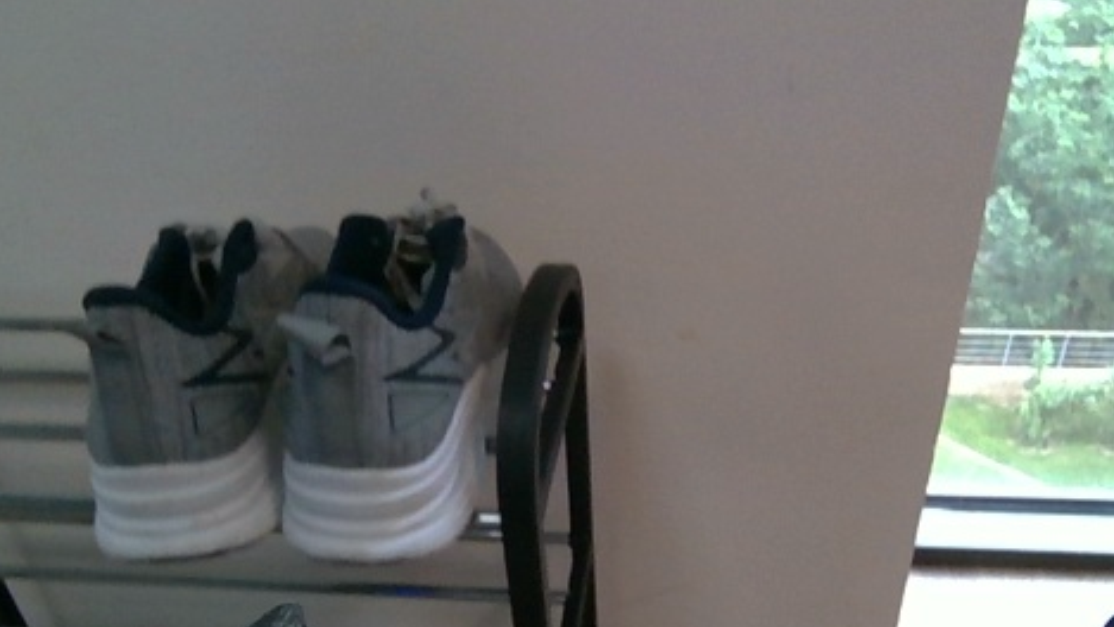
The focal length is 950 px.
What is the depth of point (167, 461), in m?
0.375
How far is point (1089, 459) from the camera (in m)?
1.054
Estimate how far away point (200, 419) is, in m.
0.375
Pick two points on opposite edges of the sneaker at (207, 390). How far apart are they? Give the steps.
Physical size ~ 14.1 cm
Edges: (207, 231), (207, 552)
Size in the image = 552 - 231 = 321 px
